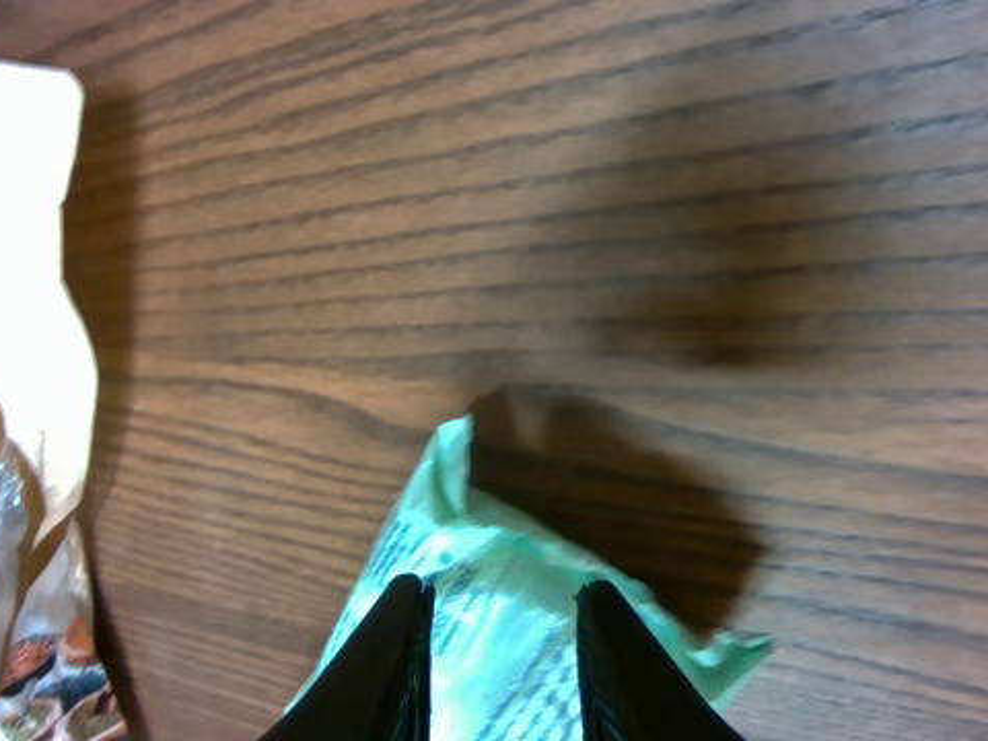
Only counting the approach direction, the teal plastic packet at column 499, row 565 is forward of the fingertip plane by 2 cm.
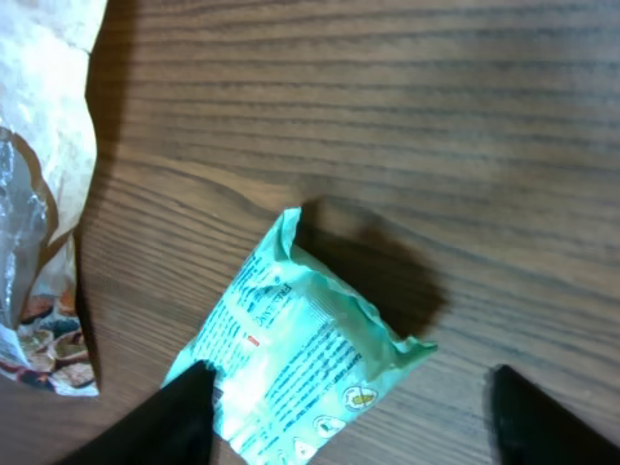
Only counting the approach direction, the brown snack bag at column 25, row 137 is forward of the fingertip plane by 10 cm.
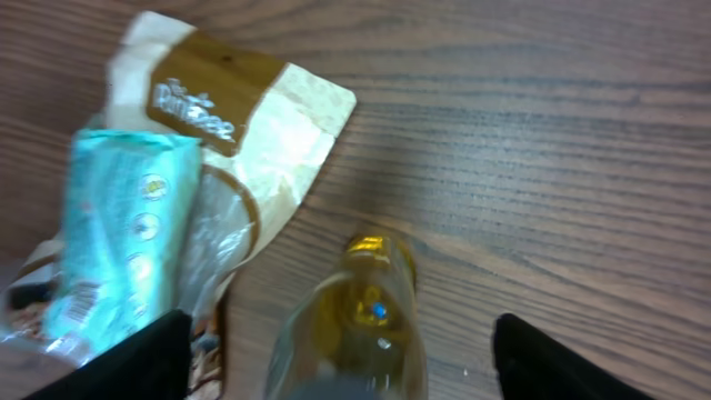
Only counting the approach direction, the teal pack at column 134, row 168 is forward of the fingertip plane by 9 cm.
